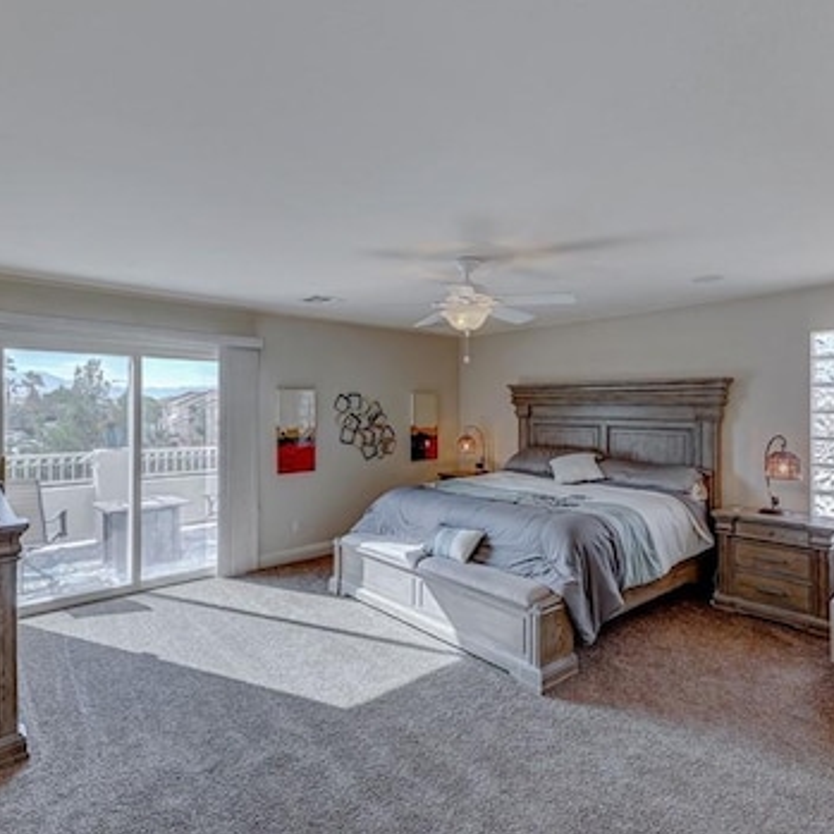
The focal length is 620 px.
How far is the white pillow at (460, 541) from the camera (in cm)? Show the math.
Edge pixels: (431, 537), (479, 548)
Actual span ≈ 32.6 cm
Apparent span = √((479 − 431)² + (548 − 537)²) = 49 px
Depth = focal length × actual span ÷ apparent span = 620 × 32.6 ÷ 49 = 412.5 cm
